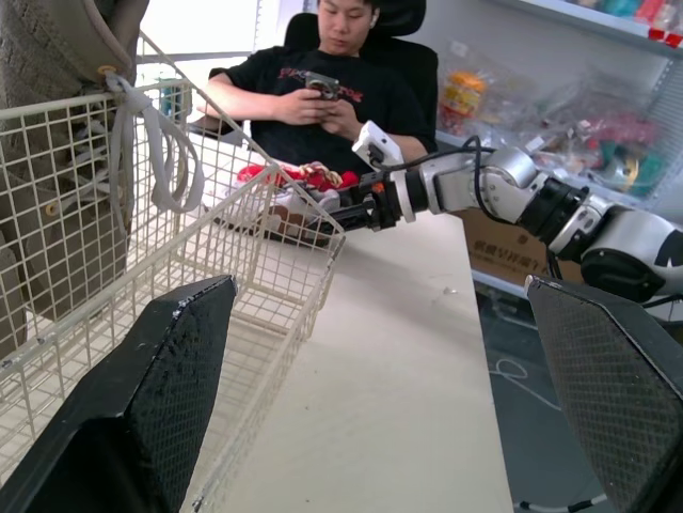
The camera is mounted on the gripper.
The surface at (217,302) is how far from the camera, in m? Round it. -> 0.09 m.
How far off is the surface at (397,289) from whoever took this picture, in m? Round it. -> 0.49 m.
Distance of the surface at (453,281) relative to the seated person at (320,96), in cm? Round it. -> 62 cm.
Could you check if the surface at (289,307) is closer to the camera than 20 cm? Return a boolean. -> False
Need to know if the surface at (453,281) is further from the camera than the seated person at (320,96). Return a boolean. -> False
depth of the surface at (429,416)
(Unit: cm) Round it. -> 34 cm.
